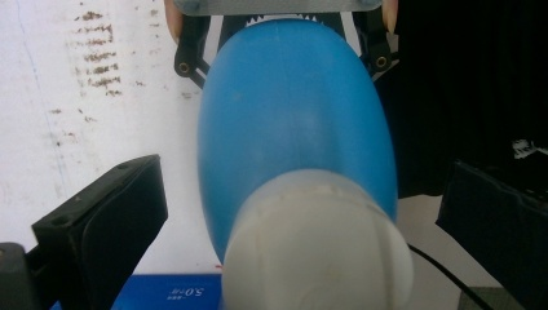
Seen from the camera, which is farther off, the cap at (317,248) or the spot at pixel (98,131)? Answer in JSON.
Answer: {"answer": "spot at pixel (98,131)"}
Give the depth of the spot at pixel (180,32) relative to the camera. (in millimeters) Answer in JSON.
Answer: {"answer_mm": 112}
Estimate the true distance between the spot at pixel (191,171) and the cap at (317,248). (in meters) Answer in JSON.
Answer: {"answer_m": 0.257}
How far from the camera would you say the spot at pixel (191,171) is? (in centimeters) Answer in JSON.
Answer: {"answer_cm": 28.0}
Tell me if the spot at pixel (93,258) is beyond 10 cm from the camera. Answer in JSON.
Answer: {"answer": false}
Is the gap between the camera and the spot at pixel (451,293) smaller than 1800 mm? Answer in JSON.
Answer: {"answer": true}
